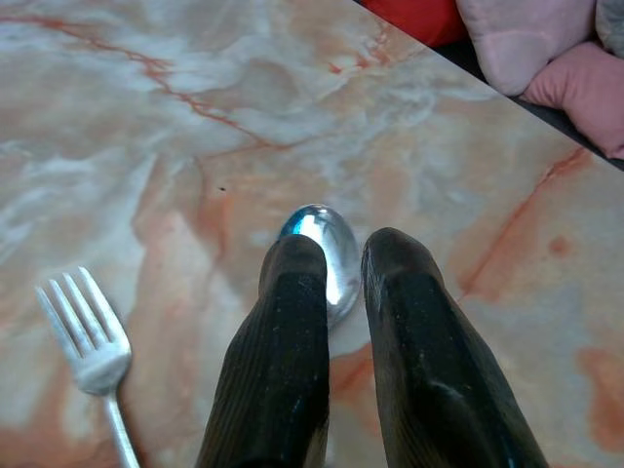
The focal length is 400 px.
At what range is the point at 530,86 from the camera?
748mm

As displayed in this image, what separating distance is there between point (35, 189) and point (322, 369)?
9.28 inches

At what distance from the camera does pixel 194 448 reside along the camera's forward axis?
148 millimetres

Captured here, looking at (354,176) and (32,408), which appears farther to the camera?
(354,176)

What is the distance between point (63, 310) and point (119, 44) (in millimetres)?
238

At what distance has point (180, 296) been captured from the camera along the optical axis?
18.4 centimetres

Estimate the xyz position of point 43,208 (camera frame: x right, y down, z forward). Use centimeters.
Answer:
(-15.1, -1.4, 21.7)

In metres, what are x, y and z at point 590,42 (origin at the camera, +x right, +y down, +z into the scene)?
(0.549, -0.381, 0.770)

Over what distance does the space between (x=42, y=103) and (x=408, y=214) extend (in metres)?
0.261

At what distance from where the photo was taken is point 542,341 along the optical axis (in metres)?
0.173

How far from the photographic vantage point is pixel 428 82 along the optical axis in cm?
28.7

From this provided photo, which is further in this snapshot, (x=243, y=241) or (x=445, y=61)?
(x=445, y=61)

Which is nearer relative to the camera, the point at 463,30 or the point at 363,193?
the point at 363,193

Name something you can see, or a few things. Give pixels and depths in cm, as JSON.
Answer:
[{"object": "fork", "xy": [88, 335], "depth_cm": 17.1}]

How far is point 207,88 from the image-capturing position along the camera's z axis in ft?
0.921

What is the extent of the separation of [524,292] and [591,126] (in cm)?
68.2

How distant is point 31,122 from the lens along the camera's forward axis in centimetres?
25.9

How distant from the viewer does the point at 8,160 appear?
239mm
